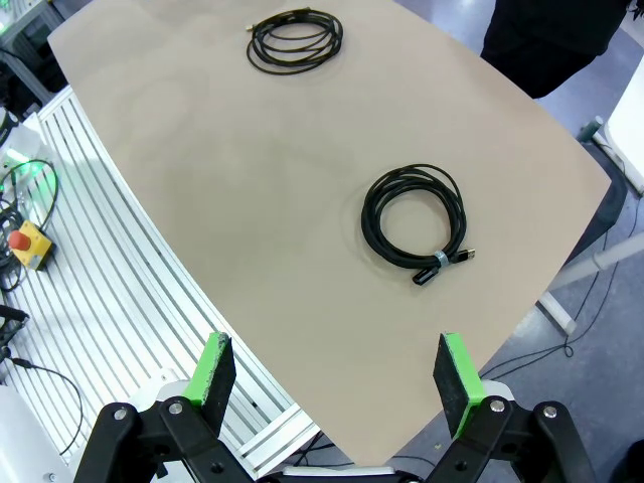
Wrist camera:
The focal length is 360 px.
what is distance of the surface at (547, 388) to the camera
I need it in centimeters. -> 119.0 cm.
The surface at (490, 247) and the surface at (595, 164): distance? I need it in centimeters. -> 28.1 cm.
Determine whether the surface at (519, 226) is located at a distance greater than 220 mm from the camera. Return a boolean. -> True
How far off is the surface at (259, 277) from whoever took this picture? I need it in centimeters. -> 45.0 cm.
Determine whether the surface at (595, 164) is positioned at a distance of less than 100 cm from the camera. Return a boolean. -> True
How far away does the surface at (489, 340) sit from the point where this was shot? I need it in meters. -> 0.418 m.
